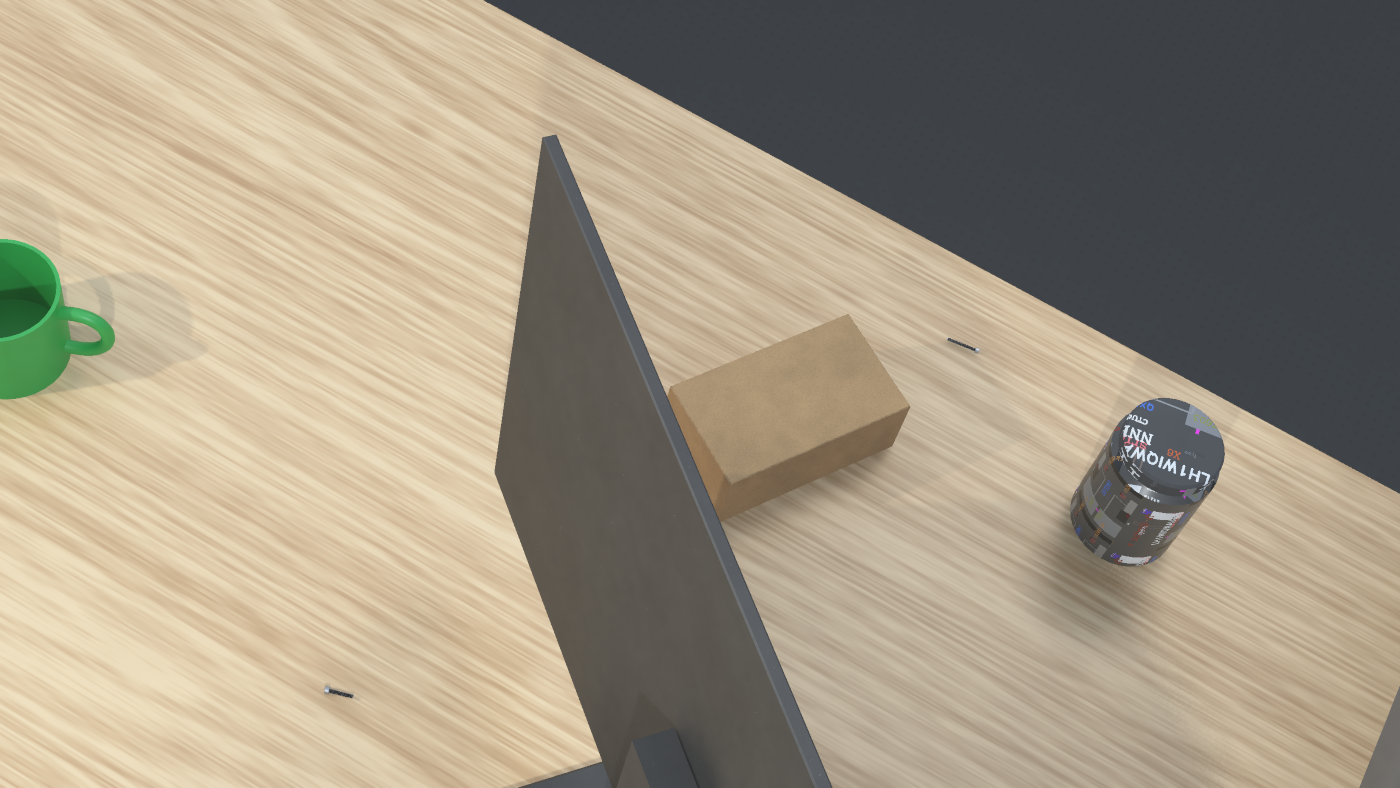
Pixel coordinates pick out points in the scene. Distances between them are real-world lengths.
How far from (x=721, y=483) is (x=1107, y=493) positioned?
0.918ft

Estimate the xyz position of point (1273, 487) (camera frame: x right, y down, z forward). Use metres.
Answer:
(0.446, 0.073, 1.659)

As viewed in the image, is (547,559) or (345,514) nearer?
(547,559)

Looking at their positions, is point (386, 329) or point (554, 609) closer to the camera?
point (554, 609)

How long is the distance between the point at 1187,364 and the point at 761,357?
4.213 ft

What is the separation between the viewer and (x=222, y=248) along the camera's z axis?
1626 millimetres

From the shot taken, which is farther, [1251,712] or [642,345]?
[1251,712]

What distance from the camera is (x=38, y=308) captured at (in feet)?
5.151

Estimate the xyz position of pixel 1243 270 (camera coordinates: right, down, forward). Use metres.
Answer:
(0.717, -0.163, 2.814)

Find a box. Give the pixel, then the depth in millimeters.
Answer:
(787, 415), 1553 millimeters

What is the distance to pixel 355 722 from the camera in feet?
4.750

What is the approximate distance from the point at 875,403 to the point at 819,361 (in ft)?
0.172

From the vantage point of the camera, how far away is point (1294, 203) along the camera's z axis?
2.887m

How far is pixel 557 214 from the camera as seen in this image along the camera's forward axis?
1.156 meters

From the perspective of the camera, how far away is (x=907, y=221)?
2.772 metres

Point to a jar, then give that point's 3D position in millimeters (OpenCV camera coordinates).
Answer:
(1147,482), at (316, 62, 1504)

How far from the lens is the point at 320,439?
1554 mm

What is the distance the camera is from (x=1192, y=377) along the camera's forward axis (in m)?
2.713

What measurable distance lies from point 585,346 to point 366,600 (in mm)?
407
